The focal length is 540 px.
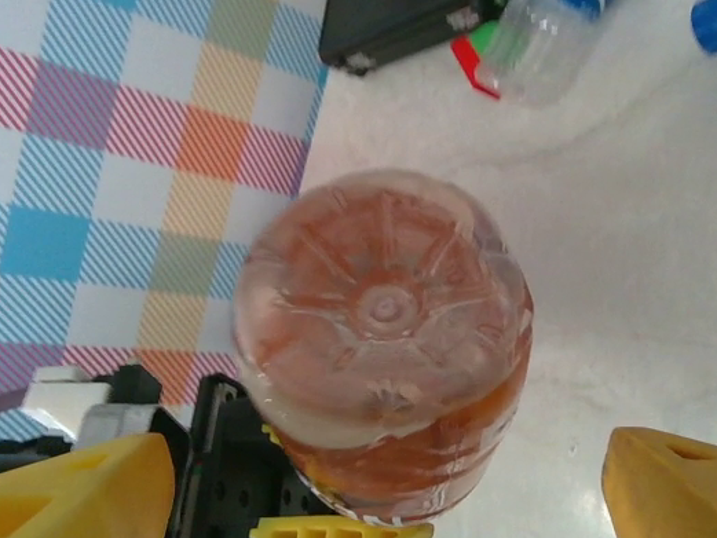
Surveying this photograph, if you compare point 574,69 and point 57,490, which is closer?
point 57,490

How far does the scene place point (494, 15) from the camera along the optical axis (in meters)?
0.443

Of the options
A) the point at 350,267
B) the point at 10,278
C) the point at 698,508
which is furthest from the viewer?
the point at 10,278

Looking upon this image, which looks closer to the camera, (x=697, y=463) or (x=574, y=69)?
(x=697, y=463)

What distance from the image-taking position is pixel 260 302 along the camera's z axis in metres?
0.093

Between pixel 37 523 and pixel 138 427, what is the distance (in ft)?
0.383

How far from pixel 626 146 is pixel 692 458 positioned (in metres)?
0.337

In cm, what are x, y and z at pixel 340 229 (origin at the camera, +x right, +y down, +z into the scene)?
(-0.3, -0.7, 9.8)

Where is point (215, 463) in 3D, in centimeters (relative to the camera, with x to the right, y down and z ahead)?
(-5.7, 7.8, 22.0)

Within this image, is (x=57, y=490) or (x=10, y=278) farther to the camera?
(x=10, y=278)

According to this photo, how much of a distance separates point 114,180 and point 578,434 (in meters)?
0.611

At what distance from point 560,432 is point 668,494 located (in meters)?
0.331

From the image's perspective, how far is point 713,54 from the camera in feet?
1.060

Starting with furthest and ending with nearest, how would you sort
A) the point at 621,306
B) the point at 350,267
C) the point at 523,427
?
the point at 523,427 > the point at 621,306 > the point at 350,267

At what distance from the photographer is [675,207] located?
1.085 feet

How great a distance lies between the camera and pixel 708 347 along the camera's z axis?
305 millimetres

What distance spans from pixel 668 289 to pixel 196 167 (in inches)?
23.94

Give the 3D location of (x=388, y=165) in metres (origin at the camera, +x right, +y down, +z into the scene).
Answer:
(0.034, -0.115, 0.599)

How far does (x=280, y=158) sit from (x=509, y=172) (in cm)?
44.1

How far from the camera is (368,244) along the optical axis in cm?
9.7

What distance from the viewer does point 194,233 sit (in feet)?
2.522

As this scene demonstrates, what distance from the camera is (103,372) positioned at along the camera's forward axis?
749mm

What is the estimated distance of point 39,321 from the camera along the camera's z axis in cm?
69.2
